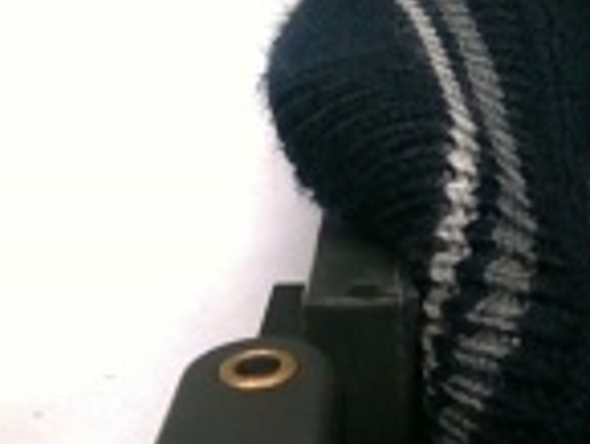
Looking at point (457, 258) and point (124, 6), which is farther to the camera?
point (124, 6)

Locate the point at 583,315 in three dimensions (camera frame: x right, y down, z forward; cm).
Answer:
(2.9, 0.9, 8.5)

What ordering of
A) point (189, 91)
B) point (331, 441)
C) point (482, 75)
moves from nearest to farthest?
point (331, 441) → point (482, 75) → point (189, 91)

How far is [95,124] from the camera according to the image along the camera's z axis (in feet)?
0.488

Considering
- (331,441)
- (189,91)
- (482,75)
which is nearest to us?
(331,441)

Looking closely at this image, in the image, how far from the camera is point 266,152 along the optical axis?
0.141 metres

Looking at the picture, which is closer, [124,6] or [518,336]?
[518,336]

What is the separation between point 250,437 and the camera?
0.230 feet

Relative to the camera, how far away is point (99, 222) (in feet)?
0.450

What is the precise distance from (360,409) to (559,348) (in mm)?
21

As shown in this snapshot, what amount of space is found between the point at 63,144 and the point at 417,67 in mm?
66

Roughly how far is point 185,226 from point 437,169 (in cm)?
5.0

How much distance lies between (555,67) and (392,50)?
0.019 meters

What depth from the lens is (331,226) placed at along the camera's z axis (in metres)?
0.106

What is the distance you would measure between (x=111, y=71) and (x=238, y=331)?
0.055 m

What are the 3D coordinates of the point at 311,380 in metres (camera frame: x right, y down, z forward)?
(0.002, 0.014, 0.077)

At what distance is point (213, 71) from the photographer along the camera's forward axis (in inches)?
6.02

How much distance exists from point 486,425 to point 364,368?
0.013m

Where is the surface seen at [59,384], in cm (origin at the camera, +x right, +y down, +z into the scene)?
(-3.1, 2.2, 12.2)

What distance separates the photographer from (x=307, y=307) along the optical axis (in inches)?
3.39

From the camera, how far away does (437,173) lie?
0.096 metres

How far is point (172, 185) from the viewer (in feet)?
0.458

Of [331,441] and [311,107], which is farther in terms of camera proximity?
[311,107]
